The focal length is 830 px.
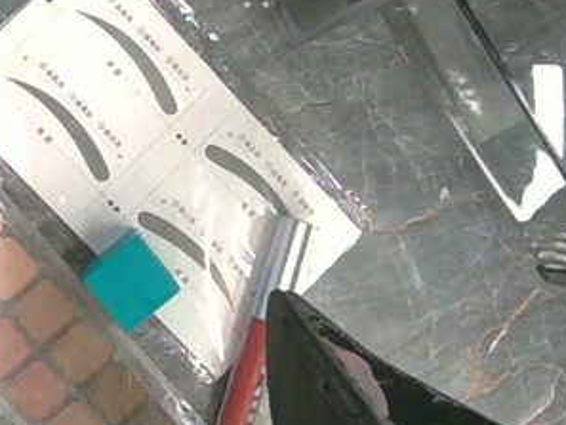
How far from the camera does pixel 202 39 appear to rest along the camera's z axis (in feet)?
1.03

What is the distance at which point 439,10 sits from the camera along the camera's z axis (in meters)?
0.34

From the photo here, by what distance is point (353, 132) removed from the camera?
0.33 m

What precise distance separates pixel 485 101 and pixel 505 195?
0.126 ft

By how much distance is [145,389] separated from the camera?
0.30 meters

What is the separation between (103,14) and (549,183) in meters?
0.19

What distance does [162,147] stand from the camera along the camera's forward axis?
1.011ft

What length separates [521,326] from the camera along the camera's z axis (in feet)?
1.17

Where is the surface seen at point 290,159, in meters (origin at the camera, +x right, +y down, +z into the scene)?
(0.001, -0.021, 0.324)

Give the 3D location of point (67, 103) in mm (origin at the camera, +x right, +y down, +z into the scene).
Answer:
(-80, -40, 297)

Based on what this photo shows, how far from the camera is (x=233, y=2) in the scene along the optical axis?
31.7cm

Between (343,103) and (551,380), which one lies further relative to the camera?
(551,380)

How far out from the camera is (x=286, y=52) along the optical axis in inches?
12.74

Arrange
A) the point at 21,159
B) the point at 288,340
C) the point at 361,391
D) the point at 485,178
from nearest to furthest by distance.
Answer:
the point at 361,391 < the point at 288,340 < the point at 21,159 < the point at 485,178

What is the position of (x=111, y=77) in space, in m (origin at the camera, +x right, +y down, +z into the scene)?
(-0.064, -0.051, 0.302)

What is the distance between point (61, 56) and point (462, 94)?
6.29 inches

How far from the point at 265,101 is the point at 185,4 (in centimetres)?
4.8

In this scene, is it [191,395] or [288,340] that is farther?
[191,395]

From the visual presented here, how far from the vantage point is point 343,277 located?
13.10 inches

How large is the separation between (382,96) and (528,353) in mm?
121

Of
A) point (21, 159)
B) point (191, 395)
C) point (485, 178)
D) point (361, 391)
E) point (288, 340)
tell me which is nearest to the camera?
point (361, 391)

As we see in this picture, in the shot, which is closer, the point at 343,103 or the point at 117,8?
the point at 117,8

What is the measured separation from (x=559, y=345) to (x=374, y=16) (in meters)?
0.15
